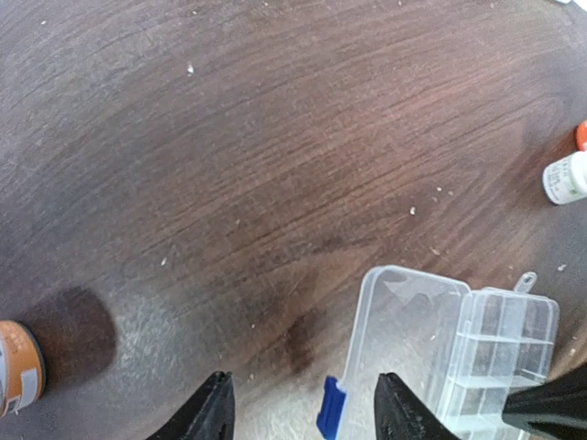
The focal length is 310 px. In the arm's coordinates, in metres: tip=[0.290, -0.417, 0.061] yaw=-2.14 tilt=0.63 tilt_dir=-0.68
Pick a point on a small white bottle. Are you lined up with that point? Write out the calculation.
Small white bottle: pixel (563, 176)
Where the gripper would land if lowered straight down: (296, 358)
Offset right in the picture ≈ 0.168 m
Offset up in the picture ≈ 0.096 m
Picture right, in the arm's axes = (cos(yaw), sin(yaw)) = (cos(-2.14), sin(-2.14)) = (-0.539, -0.842)
Picture up, in the arm's axes = (-sin(yaw), cos(yaw)) = (0.842, -0.539)
Move = offset right · picture right + offset up · picture up = 0.168 · (-0.539, -0.842) + 0.096 · (0.842, -0.539) = (-0.010, -0.193) m
Goal = tip + move = (0.290, -0.417) + (-0.010, -0.193) = (0.280, -0.610) m
Length of the move = √((-0.010)² + (-0.193)²) = 0.193 m
Lined up (within 0.02 m)? 0.193 ≥ 0.02, so no
